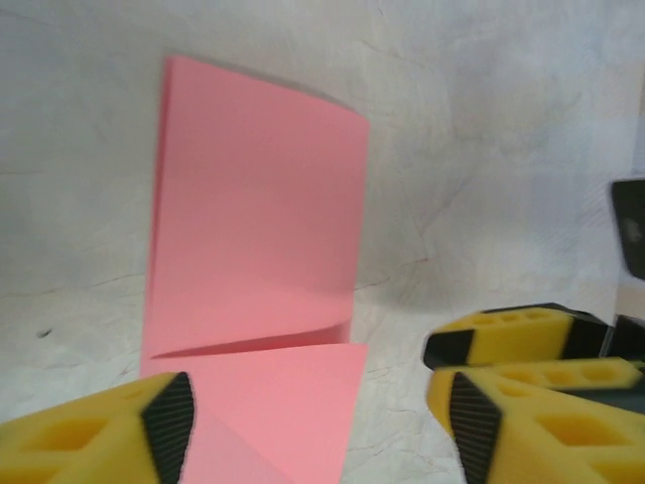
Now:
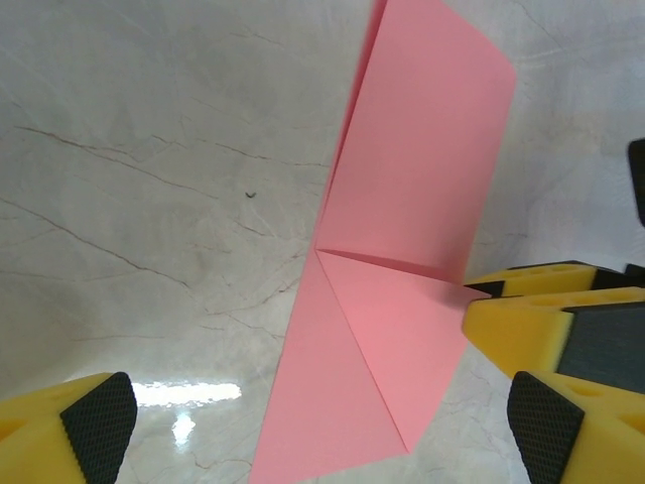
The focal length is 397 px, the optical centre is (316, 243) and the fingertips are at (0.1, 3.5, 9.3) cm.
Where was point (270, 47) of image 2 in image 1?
[29, 180]
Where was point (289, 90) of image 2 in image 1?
[68, 213]
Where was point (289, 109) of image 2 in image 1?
[74, 232]
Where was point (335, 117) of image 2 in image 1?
[139, 222]
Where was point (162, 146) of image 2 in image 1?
out of view
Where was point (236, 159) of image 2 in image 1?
[12, 305]
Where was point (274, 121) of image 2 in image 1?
[57, 250]
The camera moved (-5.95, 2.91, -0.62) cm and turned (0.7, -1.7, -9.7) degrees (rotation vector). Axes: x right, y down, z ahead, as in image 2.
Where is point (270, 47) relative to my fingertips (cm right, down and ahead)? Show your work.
In image 1: (29, 180)
Lens distortion: small
With the camera's turn undone = (29, 180) rotated by (-0.7, 1.7, 9.7) degrees = (61, 141)
Shift in x = 61 - 270 = -209 px
Pixels from centre = 61 - 316 = -255 px
Depth = (focal length · move right - pixels from centre · move ahead) / shift = (397 · (-5.95) - (-255) · (-0.62)) / (-209) = (-2362.15 - 158.1) / (-209) = -2520.25 / (-209) = 12.1 cm
Right of the camera = (x - centre x) · depth / focal length = (270 - 316) · 12.1 / 397 = -1.4 cm
Down from the camera = (y - centre y) · depth / focal length = (47 - 243) · 12.1 / 397 = -6.0 cm
From the fingertips = (right, down, depth) - fingertips = (-1.4, -6.0, 12.1) - (0.1, 3.5, 9.3) = (-1.5, -9.5, 2.8) cm
Between the fingers? no
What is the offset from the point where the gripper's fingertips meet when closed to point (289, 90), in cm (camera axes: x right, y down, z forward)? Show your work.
In image 1: (68, 213)
Lens distortion: small
With the camera's turn undone = (68, 213) rotated by (-0.7, 1.7, 9.7) degrees = (92, 179)
Shift in x = 92 - 289 = -197 px
Pixels from centre = 92 - 316 = -224 px
Depth = (focal length · move right - pixels from centre · move ahead) / shift = (397 · (-5.95) - (-224) · (-0.62)) / (-197) = (-2362.15 - 138.88) / (-197) = -2501.03 / (-197) = 12.7 cm
Right of the camera = (x - centre x) · depth / focal length = (289 - 316) · 12.7 / 397 = -0.9 cm
Down from the camera = (y - centre y) · depth / focal length = (90 - 243) · 12.7 / 397 = -4.9 cm
From the fingertips = (right, down, depth) - fingertips = (-0.9, -4.9, 12.7) - (0.1, 3.5, 9.3) = (-1.0, -8.4, 3.4) cm
Between the fingers? no
